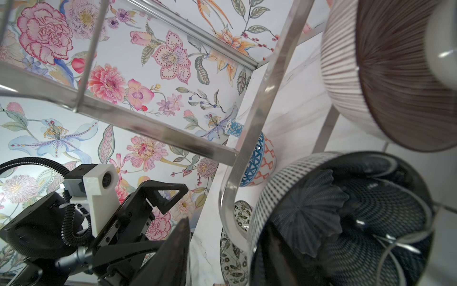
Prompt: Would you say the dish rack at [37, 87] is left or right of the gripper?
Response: left

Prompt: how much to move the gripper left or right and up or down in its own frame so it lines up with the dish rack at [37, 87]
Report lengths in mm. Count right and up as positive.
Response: (-106, 69)

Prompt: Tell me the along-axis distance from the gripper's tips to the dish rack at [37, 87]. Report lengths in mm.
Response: 33

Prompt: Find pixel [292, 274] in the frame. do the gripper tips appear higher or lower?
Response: higher

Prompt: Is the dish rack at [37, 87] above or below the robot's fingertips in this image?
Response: above

